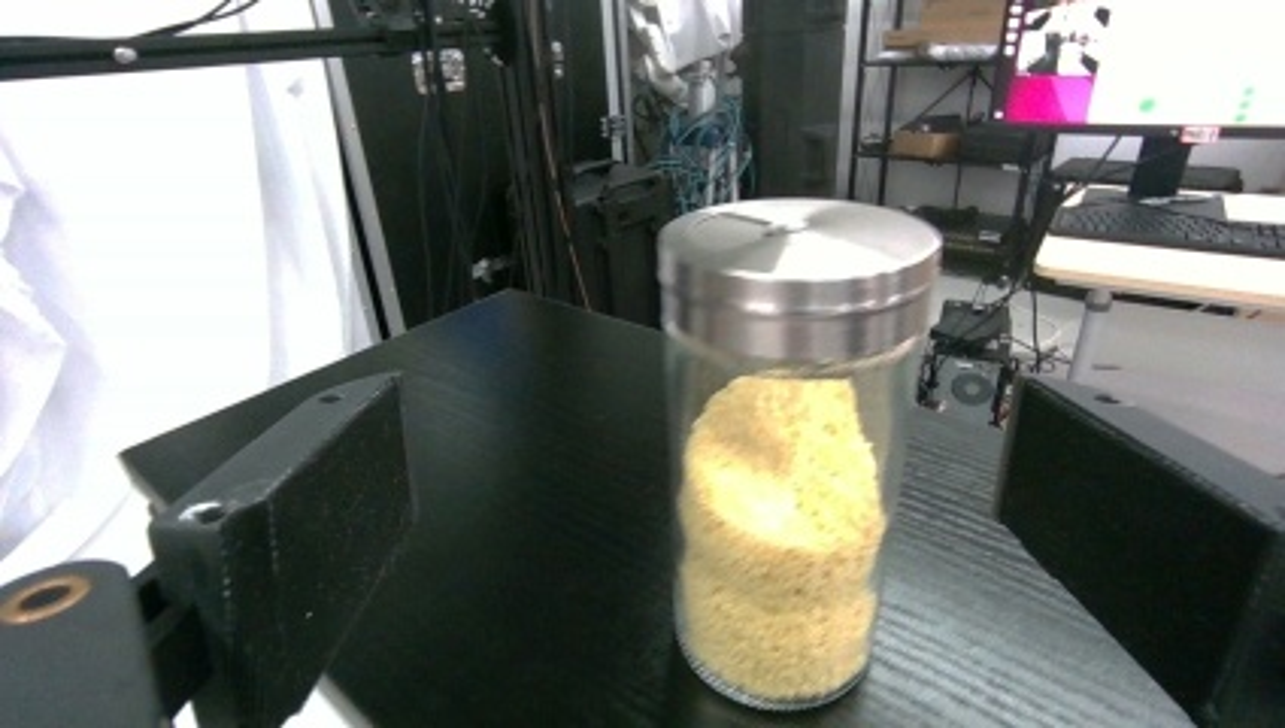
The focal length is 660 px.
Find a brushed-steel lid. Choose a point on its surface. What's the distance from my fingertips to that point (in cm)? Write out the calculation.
Where the fingertips would meet: at (694, 400), depth ≈ 11.2 cm
Brushed-steel lid: at (795, 277), depth ≈ 10.0 cm
Ahead = object depth - fingertip depth = 10.0 - 11.2 = -1.2 cm
Right of the fingertips ≈ 1.4 cm
Down from the fingertips ≈ -1.9 cm
Total distance = √(ahead² + right² + down²) = √((-1.2)² + 1.4² + (-1.9)²) = 2.6 cm
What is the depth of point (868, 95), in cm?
301.5
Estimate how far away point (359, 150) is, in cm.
171.2
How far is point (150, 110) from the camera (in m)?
1.34
